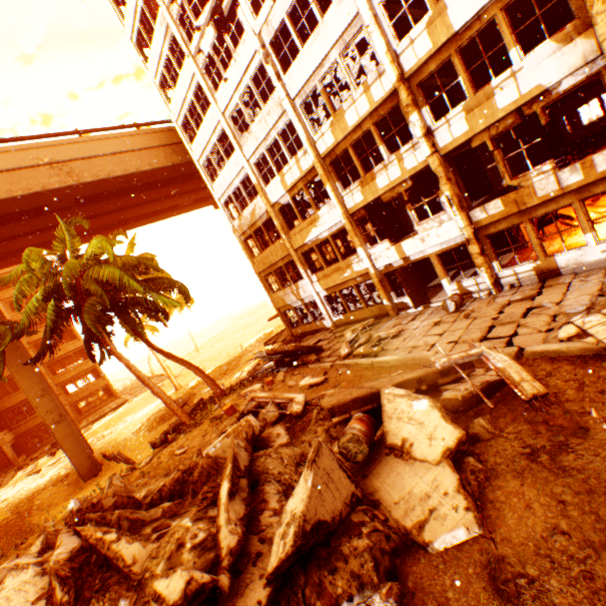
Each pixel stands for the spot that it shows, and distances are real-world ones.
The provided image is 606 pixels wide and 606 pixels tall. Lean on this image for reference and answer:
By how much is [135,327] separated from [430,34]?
17.6 metres

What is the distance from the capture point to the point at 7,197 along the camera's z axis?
19.1 m

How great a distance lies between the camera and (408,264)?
15032 mm

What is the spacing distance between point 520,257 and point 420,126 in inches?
292

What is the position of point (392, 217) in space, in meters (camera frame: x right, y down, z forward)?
(5.68, -5.39, 20.57)

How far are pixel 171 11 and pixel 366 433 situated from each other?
80.3ft

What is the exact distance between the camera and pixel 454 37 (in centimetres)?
1043

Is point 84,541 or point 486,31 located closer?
point 84,541

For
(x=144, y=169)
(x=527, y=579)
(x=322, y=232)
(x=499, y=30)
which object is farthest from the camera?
(x=144, y=169)

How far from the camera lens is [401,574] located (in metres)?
4.14

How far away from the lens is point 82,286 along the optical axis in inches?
651

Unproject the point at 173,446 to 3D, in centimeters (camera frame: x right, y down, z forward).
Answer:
(-466, 518, 1143)

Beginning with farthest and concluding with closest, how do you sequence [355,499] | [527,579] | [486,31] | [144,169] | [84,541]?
[144,169]
[486,31]
[84,541]
[355,499]
[527,579]

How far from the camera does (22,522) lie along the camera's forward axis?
716 inches

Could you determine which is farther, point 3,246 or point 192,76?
point 3,246

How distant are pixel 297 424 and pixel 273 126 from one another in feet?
49.3

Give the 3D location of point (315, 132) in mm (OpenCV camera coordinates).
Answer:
(583, -8172, 15606)

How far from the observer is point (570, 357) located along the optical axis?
7.16 m

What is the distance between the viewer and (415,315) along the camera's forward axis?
1518 centimetres

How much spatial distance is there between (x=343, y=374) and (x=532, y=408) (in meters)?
7.09

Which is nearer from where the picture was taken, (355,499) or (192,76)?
(355,499)

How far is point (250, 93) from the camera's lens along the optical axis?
758 inches

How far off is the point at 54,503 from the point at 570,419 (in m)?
27.1
